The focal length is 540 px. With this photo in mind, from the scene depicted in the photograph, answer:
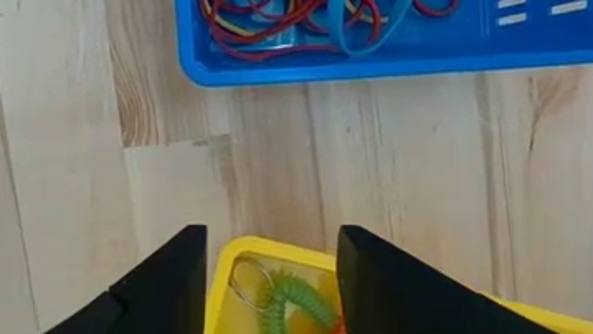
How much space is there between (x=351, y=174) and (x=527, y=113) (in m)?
0.088

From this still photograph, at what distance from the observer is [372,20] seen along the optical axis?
0.221m

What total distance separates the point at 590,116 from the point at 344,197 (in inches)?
4.88

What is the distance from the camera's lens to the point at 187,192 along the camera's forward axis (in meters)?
0.216

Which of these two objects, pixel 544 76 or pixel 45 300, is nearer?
pixel 45 300

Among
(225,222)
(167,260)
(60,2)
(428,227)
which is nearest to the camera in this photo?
(167,260)

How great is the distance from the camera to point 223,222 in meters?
0.221

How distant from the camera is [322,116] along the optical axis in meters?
0.229

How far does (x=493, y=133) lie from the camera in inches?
9.96

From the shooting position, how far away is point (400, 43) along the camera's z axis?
0.755 feet

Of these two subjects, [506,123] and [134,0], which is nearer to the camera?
[134,0]

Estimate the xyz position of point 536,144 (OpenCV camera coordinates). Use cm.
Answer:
(10.7, -1.0, 26.0)

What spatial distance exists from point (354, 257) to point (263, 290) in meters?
0.139

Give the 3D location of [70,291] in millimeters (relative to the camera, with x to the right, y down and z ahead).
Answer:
(-91, 50, 206)

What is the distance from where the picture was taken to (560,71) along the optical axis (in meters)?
0.259

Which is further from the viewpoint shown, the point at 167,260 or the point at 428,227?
the point at 428,227

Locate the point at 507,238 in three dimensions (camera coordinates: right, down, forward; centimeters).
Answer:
(9.5, 3.3, 26.0)

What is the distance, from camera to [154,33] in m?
0.206

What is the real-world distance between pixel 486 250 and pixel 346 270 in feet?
0.574

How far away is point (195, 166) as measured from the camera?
0.216 m

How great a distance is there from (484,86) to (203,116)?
126 millimetres

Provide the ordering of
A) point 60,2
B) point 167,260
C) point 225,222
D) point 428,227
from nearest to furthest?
1. point 167,260
2. point 60,2
3. point 225,222
4. point 428,227

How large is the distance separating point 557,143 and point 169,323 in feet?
0.788
